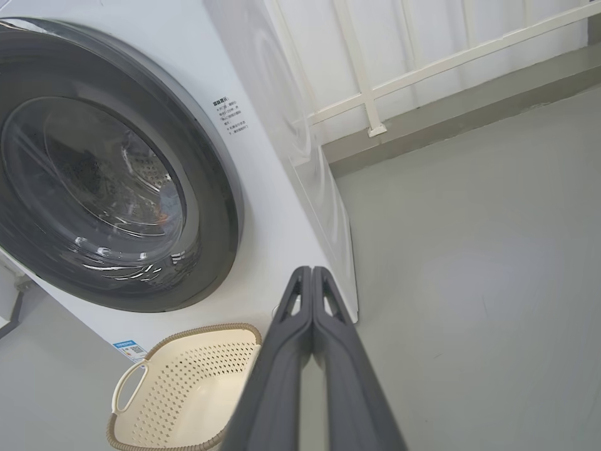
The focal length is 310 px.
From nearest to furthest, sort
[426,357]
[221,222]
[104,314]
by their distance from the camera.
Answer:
[221,222]
[426,357]
[104,314]

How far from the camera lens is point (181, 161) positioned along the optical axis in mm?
402

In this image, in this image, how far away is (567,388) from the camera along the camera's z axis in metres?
0.395

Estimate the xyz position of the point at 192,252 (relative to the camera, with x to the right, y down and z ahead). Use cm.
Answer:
(-17.2, 4.2, 49.3)

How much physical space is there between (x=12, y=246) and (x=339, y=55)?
995mm

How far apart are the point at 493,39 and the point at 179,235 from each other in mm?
1182

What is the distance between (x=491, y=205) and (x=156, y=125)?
746 mm

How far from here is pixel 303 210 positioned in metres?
0.473

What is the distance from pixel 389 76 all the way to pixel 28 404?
5.094 feet

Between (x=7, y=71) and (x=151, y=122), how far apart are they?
0.191m

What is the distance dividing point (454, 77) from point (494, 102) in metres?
0.170

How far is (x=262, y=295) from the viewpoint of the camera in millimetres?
582

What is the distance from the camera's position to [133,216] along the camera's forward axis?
60.5cm

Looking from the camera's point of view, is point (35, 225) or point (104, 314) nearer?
point (35, 225)

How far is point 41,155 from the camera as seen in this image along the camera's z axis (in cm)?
49.8

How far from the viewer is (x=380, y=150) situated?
1.084 metres

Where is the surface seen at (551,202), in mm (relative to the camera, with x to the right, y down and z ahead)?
(555, -52, 666)

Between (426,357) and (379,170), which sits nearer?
(426,357)

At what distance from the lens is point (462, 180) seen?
88.0 cm

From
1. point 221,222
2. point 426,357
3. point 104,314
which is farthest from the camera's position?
point 104,314

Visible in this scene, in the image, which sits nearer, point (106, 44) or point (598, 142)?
point (106, 44)

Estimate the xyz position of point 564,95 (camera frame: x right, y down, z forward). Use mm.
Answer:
(901, -444, 1014)

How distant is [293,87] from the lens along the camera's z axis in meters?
0.658
